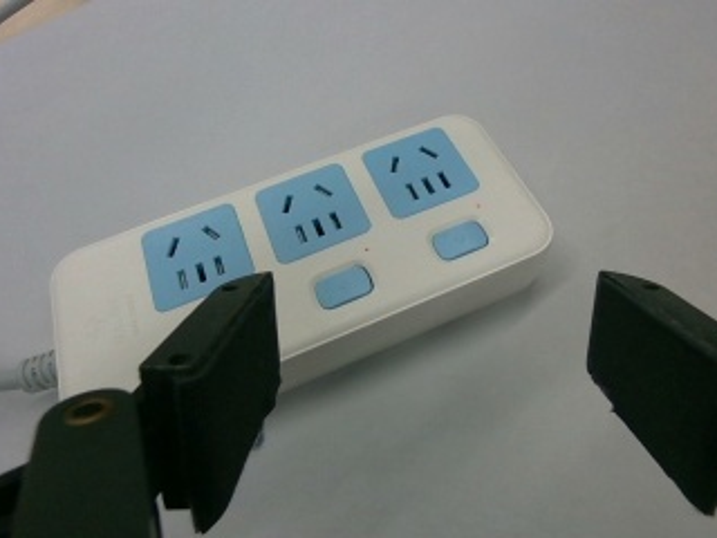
Q1. Along the optical axis, what's the offset from pixel (648,429) to pixel (545,236)? Use meters. Answer in JSON.
A1. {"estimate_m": 0.081}

Q2. Tell me how far it is between pixel (173,290) and the power strip at (303,263). Use meters. Answer in JSON.
A2. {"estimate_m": 0.044}

Q3. I'd like the distance from the camera to the power strip at (303,263). Use meters. Answer in JSON.
A3. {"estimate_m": 0.166}

Q4. Tell me whether pixel (384,267) is closer to the camera than pixel (644,312). Answer in JSON.
A4. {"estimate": false}

